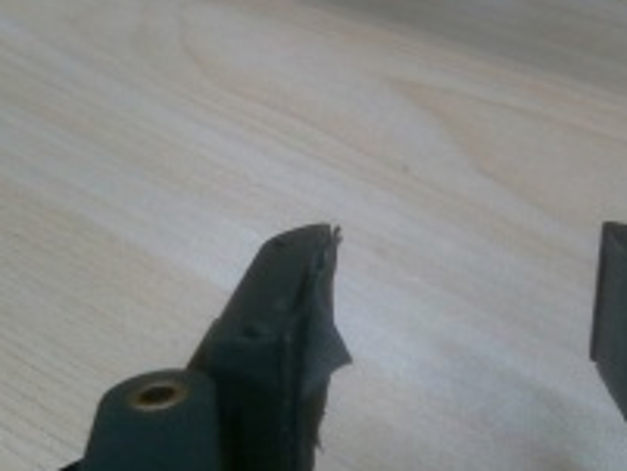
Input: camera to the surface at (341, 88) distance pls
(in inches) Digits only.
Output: 6.9
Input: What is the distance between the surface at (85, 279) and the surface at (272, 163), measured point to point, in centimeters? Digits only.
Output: 5.0
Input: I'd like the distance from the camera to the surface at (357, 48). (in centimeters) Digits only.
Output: 18.3
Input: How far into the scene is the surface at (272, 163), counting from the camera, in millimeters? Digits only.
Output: 168
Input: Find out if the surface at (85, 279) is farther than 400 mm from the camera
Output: no
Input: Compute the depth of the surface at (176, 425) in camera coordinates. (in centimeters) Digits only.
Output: 6.4
